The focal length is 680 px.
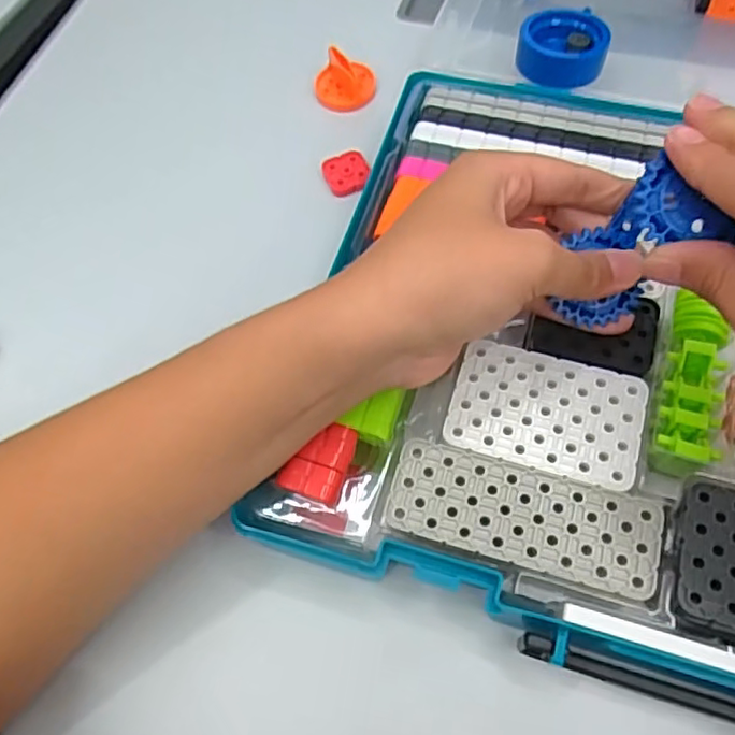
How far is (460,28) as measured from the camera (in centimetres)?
40.1

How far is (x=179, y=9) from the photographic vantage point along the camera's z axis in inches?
18.62

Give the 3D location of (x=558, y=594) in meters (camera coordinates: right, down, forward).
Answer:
(0.069, 0.082, 0.244)

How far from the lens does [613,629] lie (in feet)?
0.786

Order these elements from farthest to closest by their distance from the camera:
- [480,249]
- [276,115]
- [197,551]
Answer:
1. [276,115]
2. [197,551]
3. [480,249]

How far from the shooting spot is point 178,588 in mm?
287

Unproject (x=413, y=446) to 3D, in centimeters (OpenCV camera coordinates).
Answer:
(1.8, 3.2, 27.2)

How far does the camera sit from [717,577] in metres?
0.242

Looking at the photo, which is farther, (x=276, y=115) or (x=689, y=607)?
(x=276, y=115)

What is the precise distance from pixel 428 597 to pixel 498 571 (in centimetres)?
4.5

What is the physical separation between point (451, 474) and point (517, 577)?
1.77 inches

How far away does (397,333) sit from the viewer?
0.747ft

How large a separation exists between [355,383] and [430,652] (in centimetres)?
11.8

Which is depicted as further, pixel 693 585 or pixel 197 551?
pixel 197 551

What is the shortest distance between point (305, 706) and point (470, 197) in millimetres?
208

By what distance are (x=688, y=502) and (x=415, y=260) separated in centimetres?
14.0

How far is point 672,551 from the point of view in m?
0.247

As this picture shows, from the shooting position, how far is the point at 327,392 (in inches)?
9.39

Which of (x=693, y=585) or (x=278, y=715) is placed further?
(x=278, y=715)

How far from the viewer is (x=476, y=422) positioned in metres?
0.276

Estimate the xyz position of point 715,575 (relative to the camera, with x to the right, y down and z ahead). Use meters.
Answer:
(0.125, 0.075, 0.242)

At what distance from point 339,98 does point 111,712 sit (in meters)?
0.341

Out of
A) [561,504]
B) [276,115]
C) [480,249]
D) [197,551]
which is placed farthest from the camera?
[276,115]
